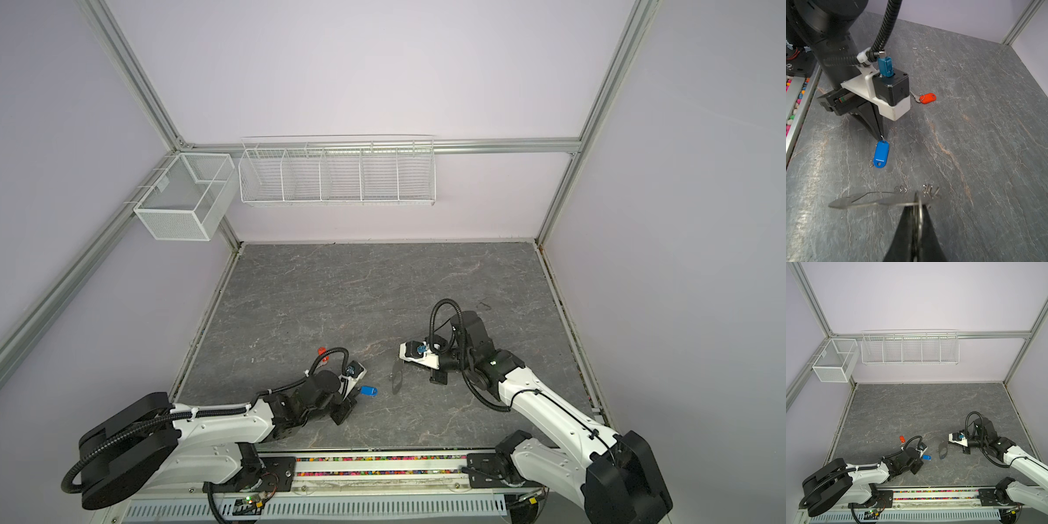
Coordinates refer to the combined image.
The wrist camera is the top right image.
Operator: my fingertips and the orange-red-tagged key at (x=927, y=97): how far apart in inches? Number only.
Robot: 11.5
